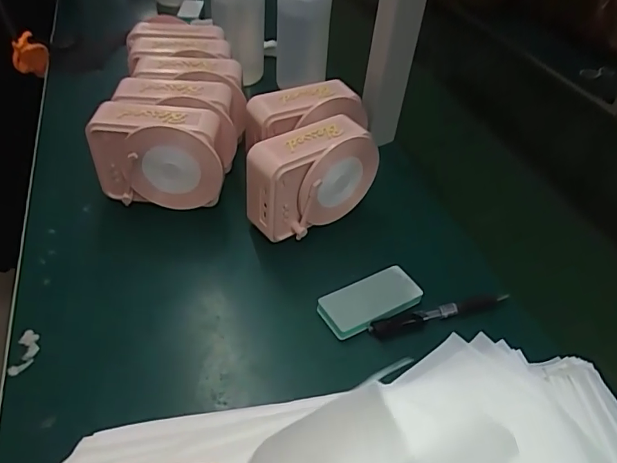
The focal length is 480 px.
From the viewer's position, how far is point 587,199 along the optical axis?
0.83 meters

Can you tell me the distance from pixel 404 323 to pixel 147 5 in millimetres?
991

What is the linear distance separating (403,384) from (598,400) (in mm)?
129

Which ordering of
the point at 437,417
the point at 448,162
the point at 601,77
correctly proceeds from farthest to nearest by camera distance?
the point at 601,77, the point at 448,162, the point at 437,417

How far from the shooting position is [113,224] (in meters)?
0.52

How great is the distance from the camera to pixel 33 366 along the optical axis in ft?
1.26

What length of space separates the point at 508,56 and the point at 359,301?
91.6 centimetres

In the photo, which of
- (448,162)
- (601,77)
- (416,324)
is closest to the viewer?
(416,324)

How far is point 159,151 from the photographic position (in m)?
0.47

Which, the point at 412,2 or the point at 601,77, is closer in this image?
the point at 412,2

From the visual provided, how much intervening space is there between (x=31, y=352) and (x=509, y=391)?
1.200 feet

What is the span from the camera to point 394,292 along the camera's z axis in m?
0.44

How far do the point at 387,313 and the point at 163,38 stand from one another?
442 millimetres

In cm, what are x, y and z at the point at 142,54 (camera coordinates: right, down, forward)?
(-20.0, -21.3, 58.6)

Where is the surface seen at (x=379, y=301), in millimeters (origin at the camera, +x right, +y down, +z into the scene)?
(63, 63, 434)

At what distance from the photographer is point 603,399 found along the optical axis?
0.33 meters

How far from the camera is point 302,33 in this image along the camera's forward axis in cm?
73.0

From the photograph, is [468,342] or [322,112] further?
[322,112]

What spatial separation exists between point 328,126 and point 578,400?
1.023 feet

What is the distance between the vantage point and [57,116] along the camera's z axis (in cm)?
82.8

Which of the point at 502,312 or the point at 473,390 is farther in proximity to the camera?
the point at 502,312

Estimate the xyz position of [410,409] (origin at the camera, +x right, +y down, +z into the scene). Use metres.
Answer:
(0.066, 0.116, 0.314)

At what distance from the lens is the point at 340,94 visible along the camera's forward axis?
538 millimetres
